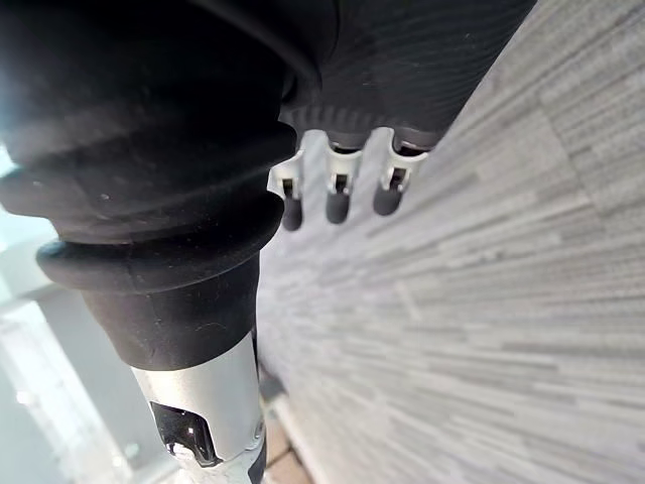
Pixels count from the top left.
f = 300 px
**Looking at this photo, what's the depth of the surface at (412, 273)? Tell me briefly.**
The distance between the lens and the surface at (412, 273) is 38.0 inches.

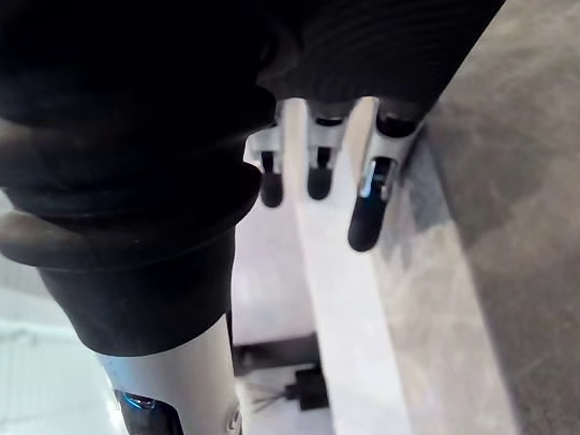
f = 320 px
**Looking at this photo, what's the depth of the surface at (450, 321)? Tell me briefly.**
The distance between the lens and the surface at (450, 321) is 3.9 inches.

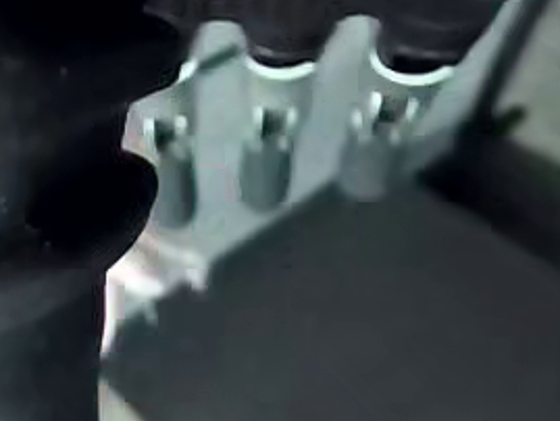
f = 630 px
**Looking at this photo, what's the depth of the surface at (36, 82)? Tell me briefly.**
The distance between the lens and the surface at (36, 82) is 1.9 inches.

